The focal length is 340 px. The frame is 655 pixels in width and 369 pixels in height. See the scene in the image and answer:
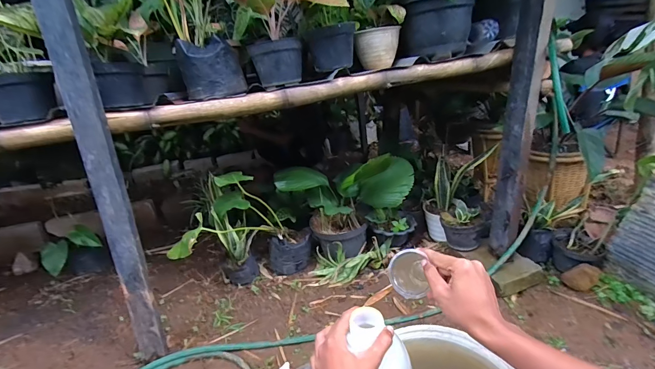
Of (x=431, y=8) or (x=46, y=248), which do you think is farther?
(x=46, y=248)

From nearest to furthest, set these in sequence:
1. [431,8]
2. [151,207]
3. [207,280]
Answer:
[431,8] < [207,280] < [151,207]

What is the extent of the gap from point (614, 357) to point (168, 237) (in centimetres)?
212.2

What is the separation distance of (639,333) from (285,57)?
4.740 feet

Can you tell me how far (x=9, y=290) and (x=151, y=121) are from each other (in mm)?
1493

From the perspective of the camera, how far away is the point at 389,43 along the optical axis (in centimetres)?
116.5

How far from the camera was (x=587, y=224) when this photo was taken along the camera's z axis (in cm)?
148.5

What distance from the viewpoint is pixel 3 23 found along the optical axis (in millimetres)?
808

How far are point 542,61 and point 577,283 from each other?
837mm

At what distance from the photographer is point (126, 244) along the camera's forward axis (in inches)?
40.94

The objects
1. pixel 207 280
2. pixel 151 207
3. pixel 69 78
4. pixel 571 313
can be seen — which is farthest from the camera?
pixel 151 207

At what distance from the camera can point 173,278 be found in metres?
1.65

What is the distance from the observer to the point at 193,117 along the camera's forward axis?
1.01 meters

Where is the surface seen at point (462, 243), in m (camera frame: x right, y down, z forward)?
(0.579, 0.251, 1.452)

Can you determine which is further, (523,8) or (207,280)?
(207,280)

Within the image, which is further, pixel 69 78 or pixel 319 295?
pixel 319 295

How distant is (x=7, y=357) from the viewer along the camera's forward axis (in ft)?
4.21

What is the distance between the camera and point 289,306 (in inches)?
54.73

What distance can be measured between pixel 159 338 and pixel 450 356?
96.7cm

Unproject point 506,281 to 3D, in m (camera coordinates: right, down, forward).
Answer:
(0.678, 0.367, 1.287)

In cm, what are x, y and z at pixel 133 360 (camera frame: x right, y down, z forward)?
(-69.2, 62.9, 121.3)

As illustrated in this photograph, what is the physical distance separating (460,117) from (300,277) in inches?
55.43

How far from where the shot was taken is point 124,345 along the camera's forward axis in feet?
4.24
